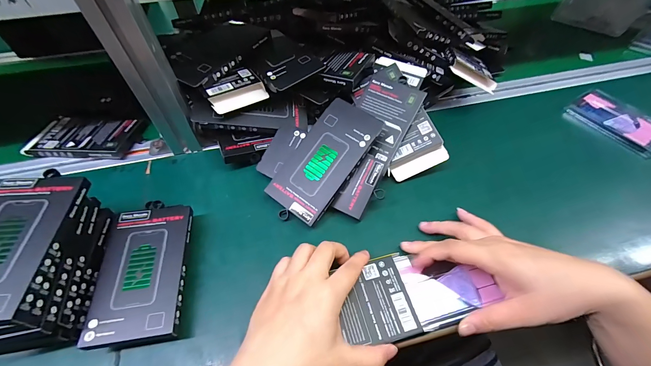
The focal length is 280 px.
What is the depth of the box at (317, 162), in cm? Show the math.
Edge pixels: (360, 108), (287, 211)
Physical size ≈ 15.7 cm
Size in the image = sqrt((360 - 287)^2 + (211 - 108)^2) = 126 px
Distance = focal length * physical size / size in the image = 280 * 15.7 / 126 = 34.9 cm
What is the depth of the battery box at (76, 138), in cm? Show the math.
Edge pixels: (20, 151), (147, 125)
Physical size ≈ 19.2 cm
Size in the image = sqrt((147 - 20)^2 + (151 - 125)^2) = 130 px
Distance = focal length * physical size / size in the image = 280 * 19.2 / 130 = 41.4 cm
